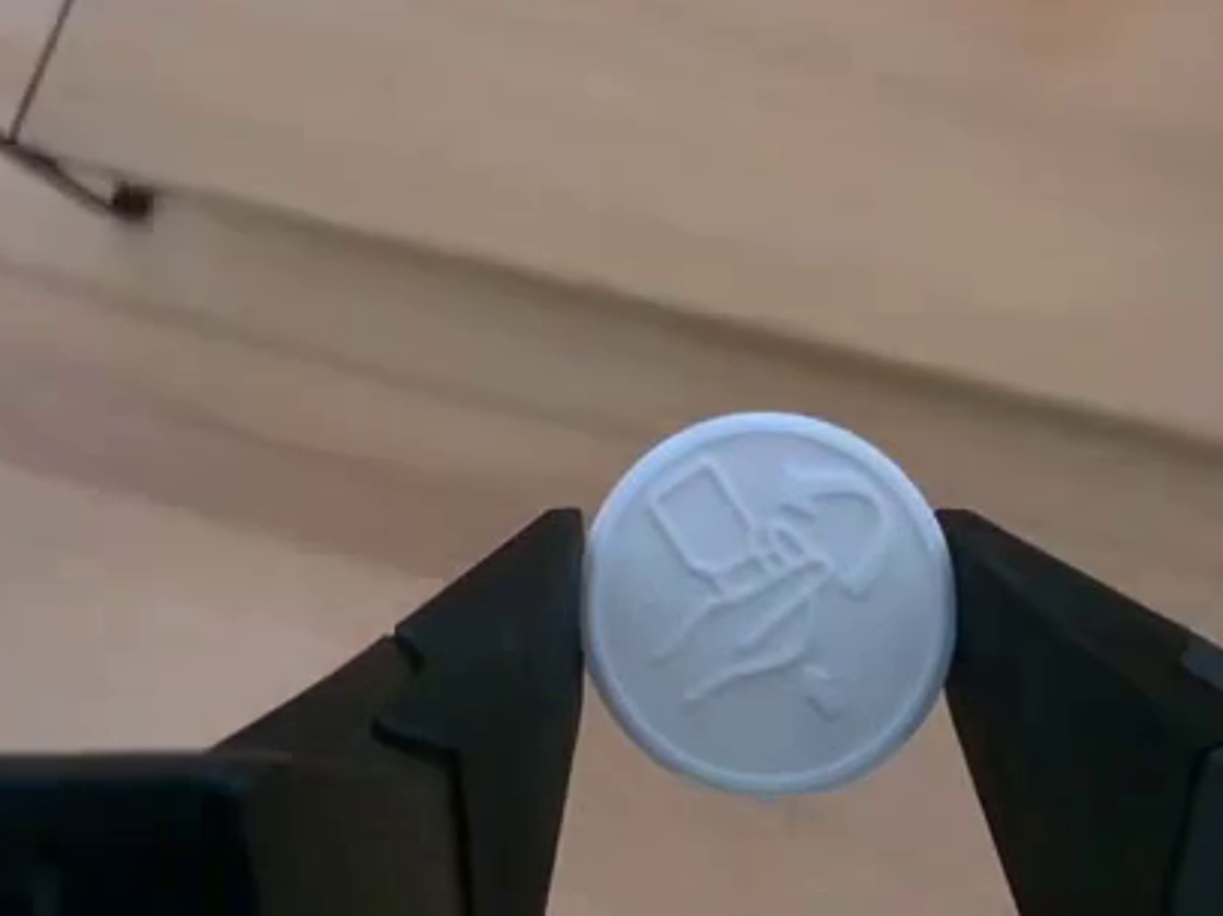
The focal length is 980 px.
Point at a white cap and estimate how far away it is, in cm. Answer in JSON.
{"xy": [766, 574], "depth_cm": 9.5}
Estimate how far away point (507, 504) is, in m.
0.258
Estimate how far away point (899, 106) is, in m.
0.228
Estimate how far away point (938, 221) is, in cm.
22.2
